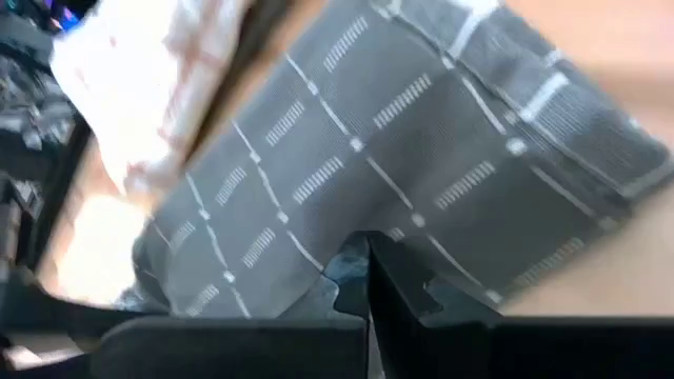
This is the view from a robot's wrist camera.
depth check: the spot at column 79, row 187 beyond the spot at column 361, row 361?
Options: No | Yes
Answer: Yes
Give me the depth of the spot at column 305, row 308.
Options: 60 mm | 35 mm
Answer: 60 mm
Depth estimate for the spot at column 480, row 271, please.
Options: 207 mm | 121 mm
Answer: 121 mm
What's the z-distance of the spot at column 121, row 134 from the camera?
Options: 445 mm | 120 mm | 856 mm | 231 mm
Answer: 231 mm
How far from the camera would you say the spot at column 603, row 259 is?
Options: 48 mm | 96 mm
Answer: 96 mm
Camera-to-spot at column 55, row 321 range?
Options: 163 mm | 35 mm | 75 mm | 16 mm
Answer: 163 mm
